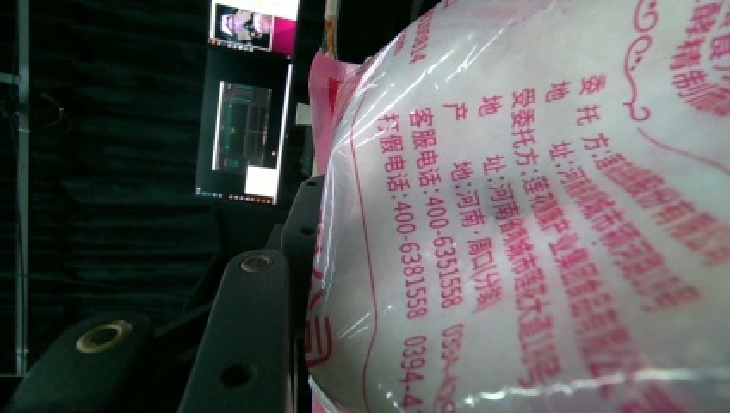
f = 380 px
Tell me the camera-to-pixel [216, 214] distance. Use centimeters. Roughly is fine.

It's 194 centimetres away.

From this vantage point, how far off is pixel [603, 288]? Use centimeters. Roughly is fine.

Roughly 7 centimetres.

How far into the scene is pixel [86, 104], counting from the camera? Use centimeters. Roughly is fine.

Around 181 centimetres.

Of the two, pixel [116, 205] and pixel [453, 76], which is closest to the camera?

pixel [453, 76]

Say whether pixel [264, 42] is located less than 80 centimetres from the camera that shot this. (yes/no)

No.

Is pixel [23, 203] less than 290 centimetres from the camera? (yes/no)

Yes.

